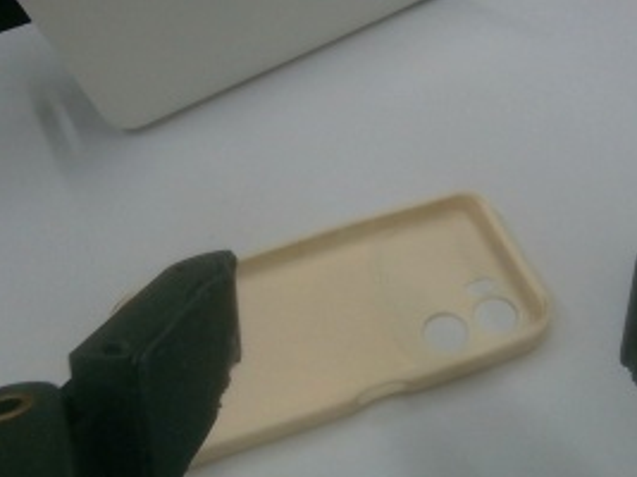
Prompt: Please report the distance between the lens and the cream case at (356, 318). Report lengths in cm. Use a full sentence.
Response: The range from the camera to the cream case at (356, 318) is 21.0 centimeters.

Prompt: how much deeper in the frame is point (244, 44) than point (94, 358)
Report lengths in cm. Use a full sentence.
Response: The extra depth of point (244, 44) over point (94, 358) is 25.5 centimeters.

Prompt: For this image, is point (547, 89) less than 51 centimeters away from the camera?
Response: Yep

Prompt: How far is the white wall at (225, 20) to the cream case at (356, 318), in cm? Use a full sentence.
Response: The segment joining the white wall at (225, 20) and the cream case at (356, 318) has a length of 19.9 centimeters.

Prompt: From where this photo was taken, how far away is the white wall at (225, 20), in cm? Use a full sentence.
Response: The camera sees the white wall at (225, 20) at a depth of 30.9 centimeters.

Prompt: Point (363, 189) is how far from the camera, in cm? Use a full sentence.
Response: The distance from the camera to point (363, 189) comes out to 25.8 centimeters.

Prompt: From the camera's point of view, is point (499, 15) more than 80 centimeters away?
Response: Nope

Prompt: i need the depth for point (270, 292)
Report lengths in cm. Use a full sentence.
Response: The depth of point (270, 292) is 23.0 centimeters.

